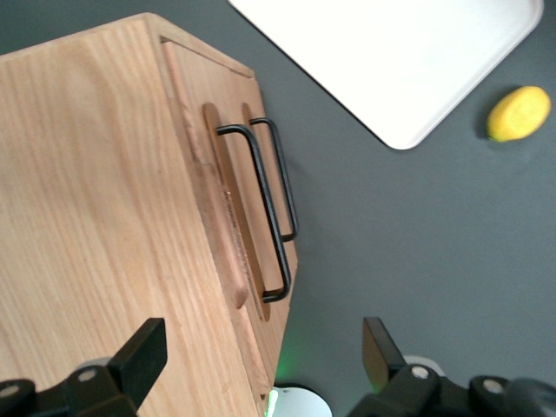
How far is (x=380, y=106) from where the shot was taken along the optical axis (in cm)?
51.0

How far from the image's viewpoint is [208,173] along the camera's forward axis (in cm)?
26.1

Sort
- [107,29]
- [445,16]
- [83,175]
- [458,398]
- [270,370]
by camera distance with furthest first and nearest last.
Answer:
[445,16], [270,370], [83,175], [107,29], [458,398]

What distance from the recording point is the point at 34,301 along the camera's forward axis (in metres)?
0.290

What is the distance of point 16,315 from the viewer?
299 mm

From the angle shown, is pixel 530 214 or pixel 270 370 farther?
pixel 530 214

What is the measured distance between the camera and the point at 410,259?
0.578 meters

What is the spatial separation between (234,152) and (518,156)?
1.458ft

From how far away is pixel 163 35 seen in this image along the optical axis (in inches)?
9.13

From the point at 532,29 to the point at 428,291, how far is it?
42.4cm

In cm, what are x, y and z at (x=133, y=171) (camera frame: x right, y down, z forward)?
(-10.7, -2.7, 24.0)

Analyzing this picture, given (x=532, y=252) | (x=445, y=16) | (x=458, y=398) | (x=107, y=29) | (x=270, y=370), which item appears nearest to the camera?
(x=458, y=398)

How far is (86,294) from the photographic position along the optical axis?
0.278m

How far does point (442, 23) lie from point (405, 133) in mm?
157

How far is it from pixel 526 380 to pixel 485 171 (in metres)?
0.509

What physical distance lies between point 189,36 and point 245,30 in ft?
0.871

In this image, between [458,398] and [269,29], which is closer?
[458,398]

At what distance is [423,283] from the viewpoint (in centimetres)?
58.7

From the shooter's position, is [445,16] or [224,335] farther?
[445,16]

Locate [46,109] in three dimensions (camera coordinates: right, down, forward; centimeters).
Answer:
(-17.1, -7.2, 24.0)

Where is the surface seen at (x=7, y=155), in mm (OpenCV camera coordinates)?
(-211, -41, 255)

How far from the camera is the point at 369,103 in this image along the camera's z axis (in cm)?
51.2

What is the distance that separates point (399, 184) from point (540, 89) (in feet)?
0.731
